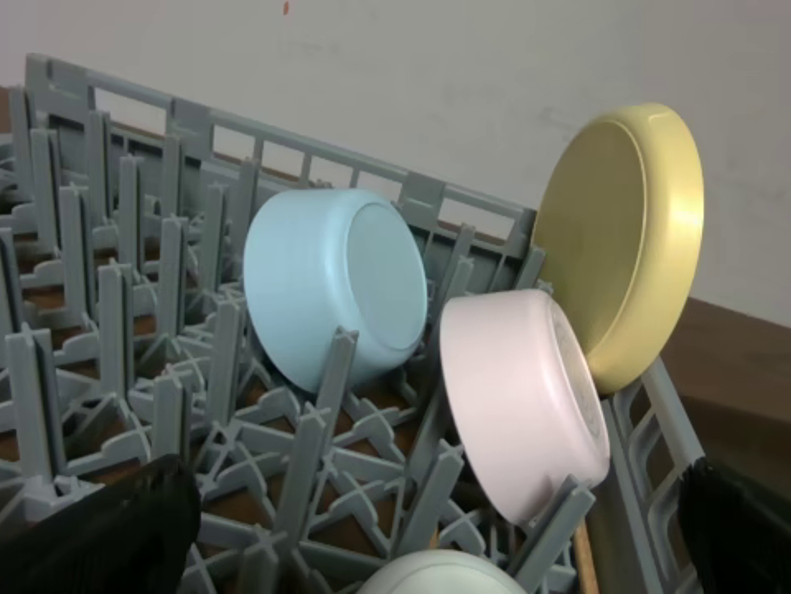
distance from fingertips to the yellow plate at (622, 208)?
A) 151 mm
B) 238 mm
C) 376 mm
-> B
